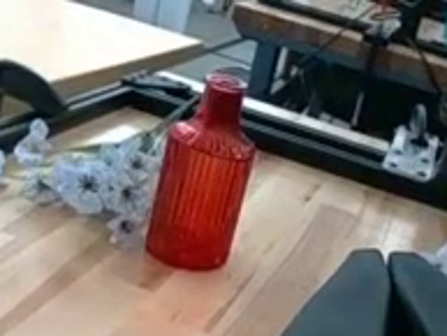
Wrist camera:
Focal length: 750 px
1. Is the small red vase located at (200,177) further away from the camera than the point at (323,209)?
no
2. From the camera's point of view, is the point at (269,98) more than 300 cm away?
no
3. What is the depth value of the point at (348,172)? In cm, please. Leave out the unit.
76.8
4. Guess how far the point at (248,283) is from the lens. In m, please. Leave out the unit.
0.516
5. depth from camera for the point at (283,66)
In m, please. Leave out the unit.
1.956
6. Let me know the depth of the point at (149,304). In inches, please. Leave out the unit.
18.4
